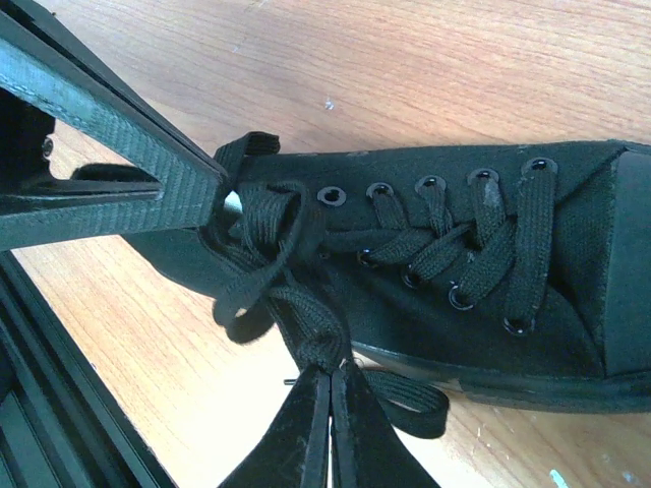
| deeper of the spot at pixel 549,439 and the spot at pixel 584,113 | the spot at pixel 584,113 |
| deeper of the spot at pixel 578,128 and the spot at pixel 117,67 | the spot at pixel 117,67 |
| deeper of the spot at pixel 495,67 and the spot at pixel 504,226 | the spot at pixel 495,67 |
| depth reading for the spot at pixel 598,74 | 6.3 inches |
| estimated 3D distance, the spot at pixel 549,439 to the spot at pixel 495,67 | 6.1 inches |
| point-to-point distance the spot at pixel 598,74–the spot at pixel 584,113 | 0.7 inches |
